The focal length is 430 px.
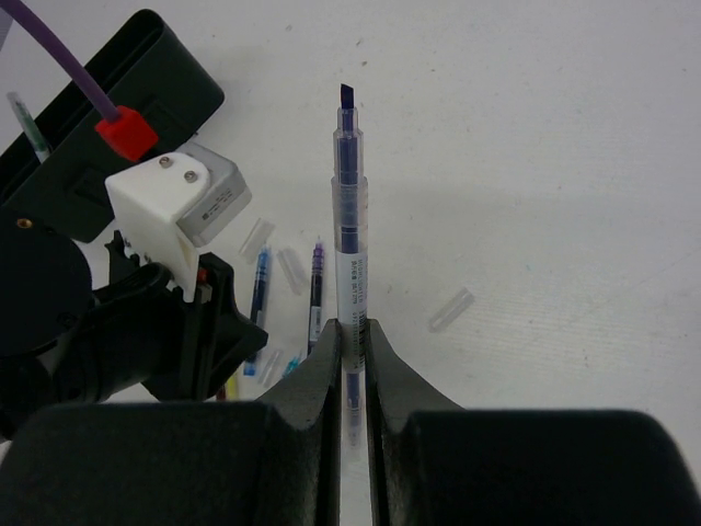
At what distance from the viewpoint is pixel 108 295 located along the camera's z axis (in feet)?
0.668

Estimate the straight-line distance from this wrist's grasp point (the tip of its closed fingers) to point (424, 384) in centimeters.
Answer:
5.7

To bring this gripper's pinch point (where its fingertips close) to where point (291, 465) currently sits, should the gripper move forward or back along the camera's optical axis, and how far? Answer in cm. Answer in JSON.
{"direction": "back", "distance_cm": 10.5}

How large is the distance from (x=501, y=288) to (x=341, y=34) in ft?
1.021

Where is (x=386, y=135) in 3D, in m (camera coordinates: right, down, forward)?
(0.025, -0.126, 0.403)

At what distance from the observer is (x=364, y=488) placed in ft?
1.086

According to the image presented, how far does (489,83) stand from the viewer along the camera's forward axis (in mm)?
386

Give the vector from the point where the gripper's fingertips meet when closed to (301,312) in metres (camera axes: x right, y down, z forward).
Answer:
(-0.049, 0.020, 0.233)

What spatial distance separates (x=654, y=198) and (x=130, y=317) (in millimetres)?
363

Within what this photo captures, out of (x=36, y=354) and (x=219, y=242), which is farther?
(x=219, y=242)

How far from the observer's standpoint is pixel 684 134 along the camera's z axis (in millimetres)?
329

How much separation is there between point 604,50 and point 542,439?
0.432m

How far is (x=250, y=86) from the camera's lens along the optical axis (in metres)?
0.466

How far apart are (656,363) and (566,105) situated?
0.216 m

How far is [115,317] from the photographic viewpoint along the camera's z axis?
8.02 inches

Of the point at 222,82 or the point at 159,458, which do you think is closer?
the point at 159,458

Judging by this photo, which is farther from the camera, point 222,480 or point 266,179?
point 266,179

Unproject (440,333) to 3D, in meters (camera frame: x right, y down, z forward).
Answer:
(0.065, 0.051, 0.344)

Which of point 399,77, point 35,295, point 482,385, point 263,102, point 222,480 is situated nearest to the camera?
point 222,480

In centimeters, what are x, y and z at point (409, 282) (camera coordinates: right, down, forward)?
(4.2, 1.0, 36.2)

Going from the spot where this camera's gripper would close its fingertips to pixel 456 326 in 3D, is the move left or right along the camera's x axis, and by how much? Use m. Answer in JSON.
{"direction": "right", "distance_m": 0.078}

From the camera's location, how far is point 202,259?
0.231 metres

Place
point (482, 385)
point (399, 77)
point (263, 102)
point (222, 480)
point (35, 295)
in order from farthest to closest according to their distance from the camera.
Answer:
1. point (263, 102)
2. point (399, 77)
3. point (482, 385)
4. point (35, 295)
5. point (222, 480)

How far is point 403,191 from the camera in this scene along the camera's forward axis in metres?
0.383

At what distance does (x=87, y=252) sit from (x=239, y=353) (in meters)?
0.285

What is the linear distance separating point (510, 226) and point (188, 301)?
25.1 centimetres

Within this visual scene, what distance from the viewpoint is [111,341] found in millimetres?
205
